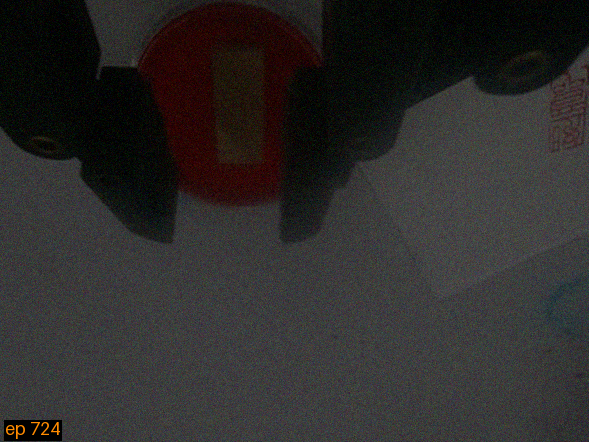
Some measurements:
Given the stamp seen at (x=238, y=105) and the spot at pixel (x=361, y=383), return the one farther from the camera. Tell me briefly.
The spot at pixel (x=361, y=383) is farther.
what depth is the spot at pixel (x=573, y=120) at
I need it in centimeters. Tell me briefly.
About 16.4 cm.
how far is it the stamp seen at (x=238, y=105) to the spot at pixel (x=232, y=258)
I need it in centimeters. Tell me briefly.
The distance is about 9.3 cm.
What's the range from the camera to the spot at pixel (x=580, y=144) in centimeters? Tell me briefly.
Somewhere near 16.9 cm.
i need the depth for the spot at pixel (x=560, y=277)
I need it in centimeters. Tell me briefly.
It's roughly 20.3 cm from the lens.
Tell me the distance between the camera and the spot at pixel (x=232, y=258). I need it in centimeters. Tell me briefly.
Its depth is about 19.6 cm.
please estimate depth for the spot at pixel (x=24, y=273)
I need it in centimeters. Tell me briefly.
The spot at pixel (x=24, y=273) sits about 20.1 cm away.
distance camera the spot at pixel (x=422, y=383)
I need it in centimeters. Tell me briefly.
About 24.1 cm.
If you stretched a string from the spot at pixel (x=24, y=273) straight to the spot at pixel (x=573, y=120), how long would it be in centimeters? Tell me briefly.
~26.3 cm
